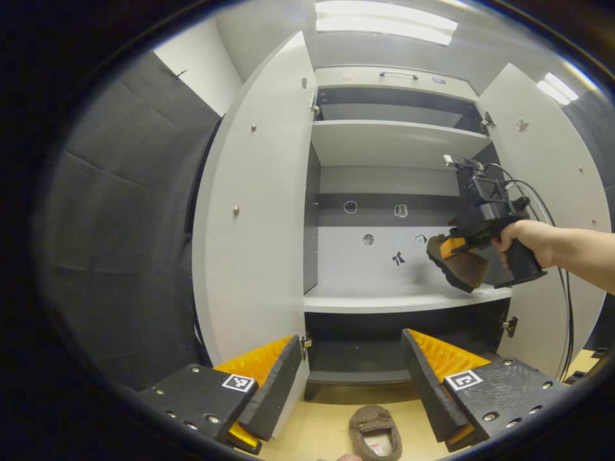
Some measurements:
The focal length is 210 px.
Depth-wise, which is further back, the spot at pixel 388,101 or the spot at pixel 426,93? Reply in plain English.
The spot at pixel 388,101 lies farther out.

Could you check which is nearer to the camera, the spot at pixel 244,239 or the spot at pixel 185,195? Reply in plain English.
The spot at pixel 244,239, I think.

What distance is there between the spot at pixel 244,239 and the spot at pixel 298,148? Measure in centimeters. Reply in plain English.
Around 23.6 centimetres, point to point.

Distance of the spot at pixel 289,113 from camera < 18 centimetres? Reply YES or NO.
NO

